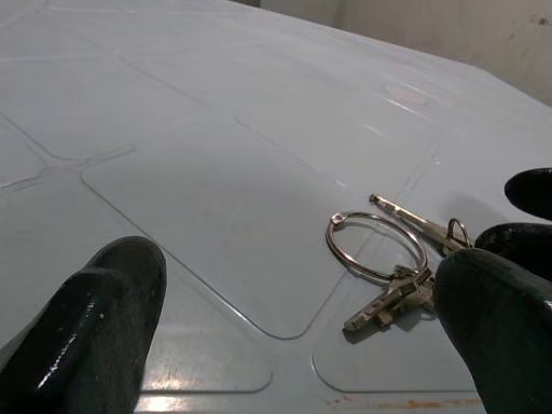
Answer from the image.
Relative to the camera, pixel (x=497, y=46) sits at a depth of 0.972 m.
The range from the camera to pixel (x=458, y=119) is 0.425 m.
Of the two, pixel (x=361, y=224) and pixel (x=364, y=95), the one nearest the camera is pixel (x=361, y=224).
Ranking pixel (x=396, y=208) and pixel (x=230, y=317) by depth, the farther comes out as pixel (x=396, y=208).
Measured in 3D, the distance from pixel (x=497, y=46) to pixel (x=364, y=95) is 0.747 m.
